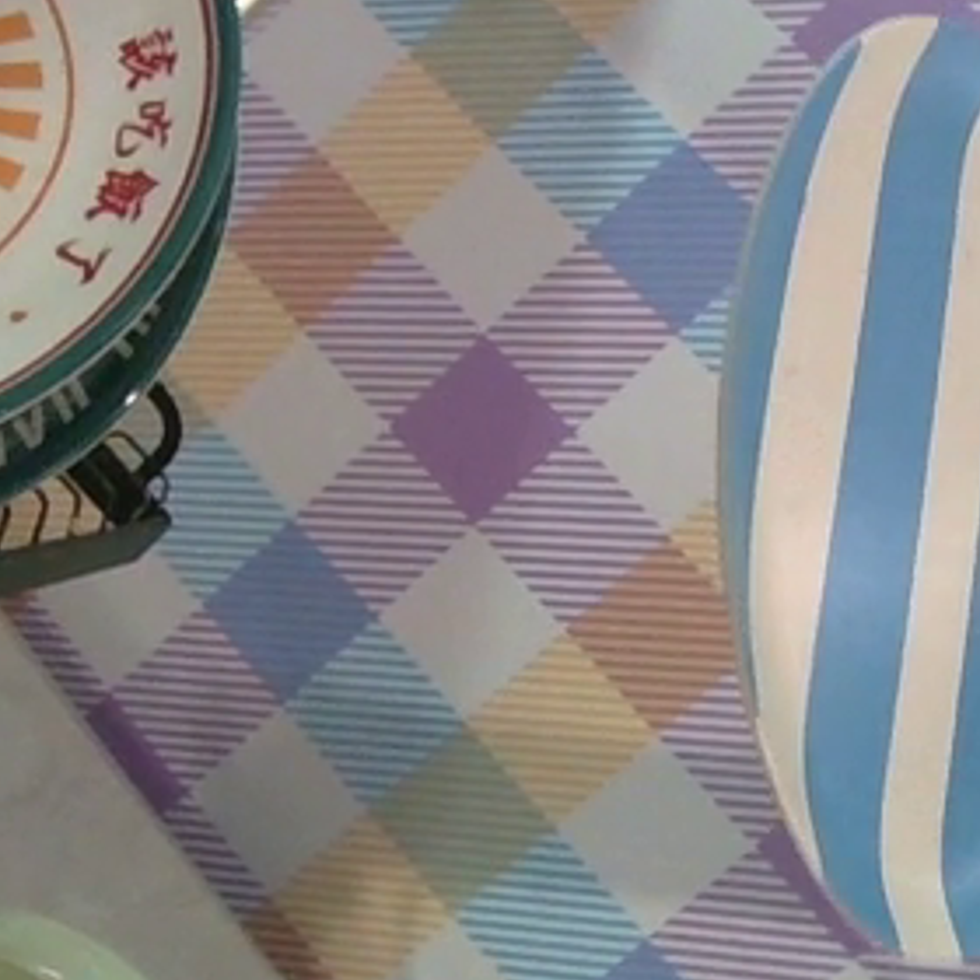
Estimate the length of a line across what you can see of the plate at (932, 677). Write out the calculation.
Actual size: about 20.4 cm
Edges: (907, 953), (942, 23)
Size in the image = sqrt((942 - 907)^2 + (953 - 23)^2) = 931 px
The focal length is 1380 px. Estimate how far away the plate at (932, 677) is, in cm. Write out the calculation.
Distance from the camera = focal length * actual size / size in the image = 1380 * 20.4 / 931 = 30.2 cm
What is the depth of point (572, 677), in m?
0.865
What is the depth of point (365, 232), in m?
0.912
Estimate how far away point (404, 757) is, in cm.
88.6
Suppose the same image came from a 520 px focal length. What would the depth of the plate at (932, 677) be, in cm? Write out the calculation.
Distance from the camera = focal length * actual size / size in the image = 520 * 20.4 / 931 = 11.4 cm
